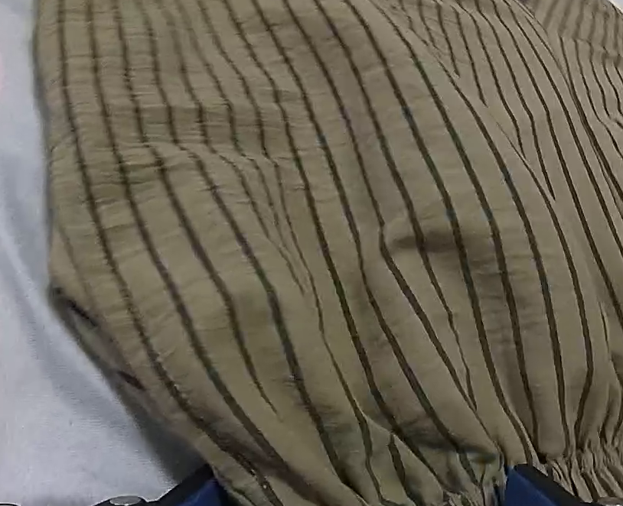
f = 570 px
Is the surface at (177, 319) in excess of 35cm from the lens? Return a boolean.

False

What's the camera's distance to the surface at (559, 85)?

About 27.7cm

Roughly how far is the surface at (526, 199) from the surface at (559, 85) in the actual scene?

About 13.9cm

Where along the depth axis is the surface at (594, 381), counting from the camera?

About 16.5cm

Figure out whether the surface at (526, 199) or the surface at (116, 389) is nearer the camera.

The surface at (116, 389)

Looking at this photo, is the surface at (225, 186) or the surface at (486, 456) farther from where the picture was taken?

The surface at (225, 186)

